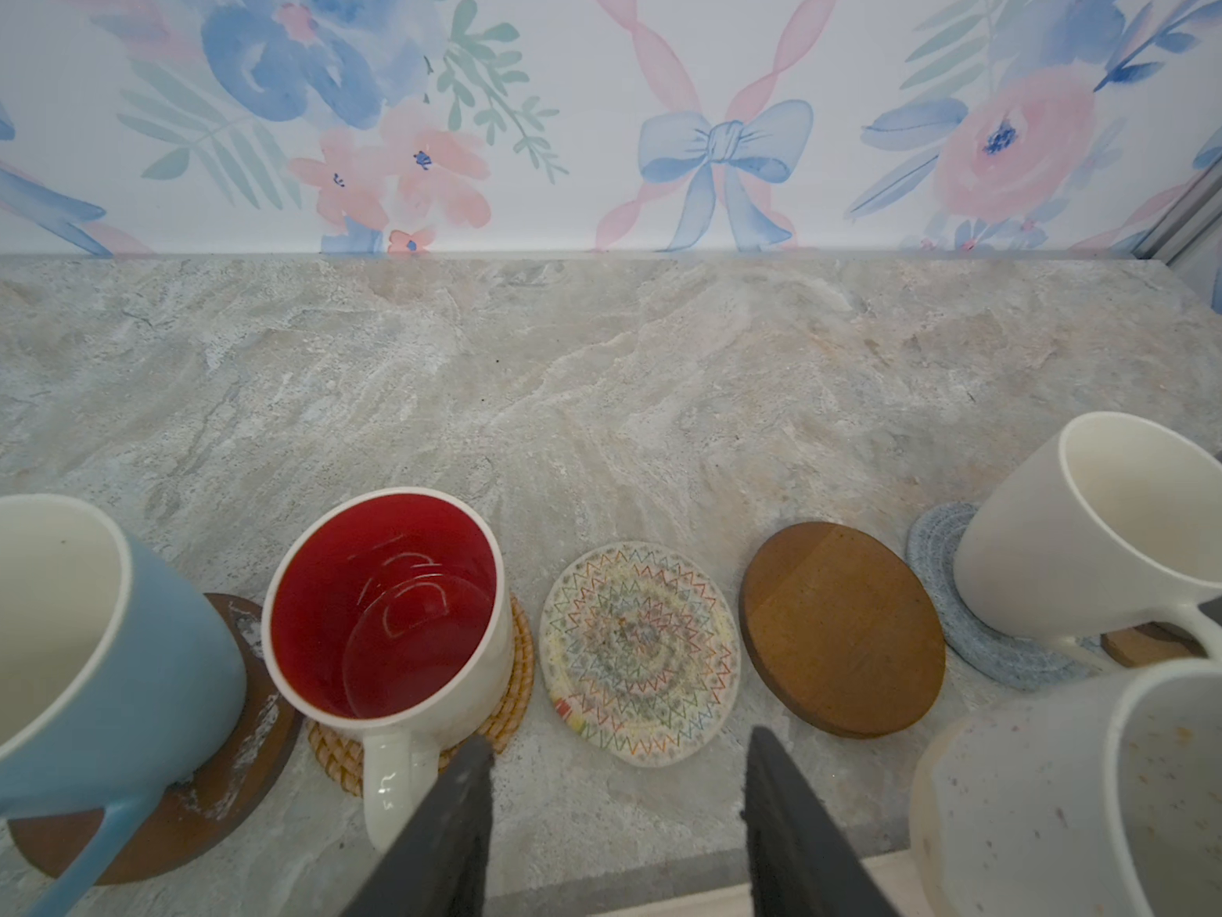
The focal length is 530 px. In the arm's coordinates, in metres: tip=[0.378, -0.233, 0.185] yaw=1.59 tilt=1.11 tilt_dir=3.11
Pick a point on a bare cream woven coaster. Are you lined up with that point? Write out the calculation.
Bare cream woven coaster: pixel (638, 653)
Going straight down, the gripper lands at: (571, 836)
Gap right in the picture ≈ 0.031 m
Gap up in the picture ≈ 0.072 m
Picture right, in the arm's axes = (cos(yaw), sin(yaw)) = (cos(1.59), sin(1.59)) = (-0.019, 1.000)
Picture up, in the arm's axes = (-sin(yaw), cos(yaw)) = (-1.000, -0.019)
Move = gap right × picture right + gap up × picture up = 0.031 × (-0.019, 1.000) + 0.072 × (-1.000, -0.019) = (-0.073, 0.030) m
Goal = tip + move = (0.378, -0.233) + (-0.073, 0.030) = (0.305, -0.203) m
Length of the move = √((-0.073)² + 0.030²) = 0.079 m
Lined up (within 0.02 m)? 0.079 ≥ 0.02, so no
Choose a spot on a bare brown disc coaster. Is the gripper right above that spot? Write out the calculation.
Bare brown disc coaster: pixel (842, 628)
Going straight down, the gripper lands at: (571, 836)
Gap right in the picture ≈ 0.141 m
Gap up in the picture ≈ 0.084 m
Picture right, in the arm's axes = (cos(yaw), sin(yaw)) = (cos(1.59), sin(1.59)) = (-0.019, 1.000)
Picture up, in the arm's axes = (-sin(yaw), cos(yaw)) = (-1.000, -0.019)
Move = gap right × picture right + gap up × picture up = 0.141 × (-0.019, 1.000) + 0.084 × (-1.000, -0.019) = (-0.087, 0.139) m
Goal = tip + move = (0.378, -0.233) + (-0.087, 0.139) = (0.291, -0.094) m
Length of the move = √((-0.087)² + 0.139²) = 0.164 m
Lined up (within 0.02 m)? 0.164 ≥ 0.02, so no
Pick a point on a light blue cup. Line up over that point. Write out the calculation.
Light blue cup: pixel (18, 653)
Going straight down, the gripper lands at: (571, 836)
Gap right in the picture ≈ -0.207 m
Gap up in the picture ≈ 0.051 m
Picture right, in the arm's axes = (cos(yaw), sin(yaw)) = (cos(1.59), sin(1.59)) = (-0.019, 1.000)
Picture up, in the arm's axes = (-sin(yaw), cos(yaw)) = (-1.000, -0.019)
Move = gap right × picture right + gap up × picture up = -0.207 × (-0.019, 1.000) + 0.051 × (-1.000, -0.019) = (-0.047, -0.208) m
Goal = tip + move = (0.378, -0.233) + (-0.047, -0.208) = (0.331, -0.441) m
Length of the move = √((-0.047)² + (-0.208)²) = 0.213 m
Lined up already (within 0.02 m)? 0.213 ≥ 0.02, so no
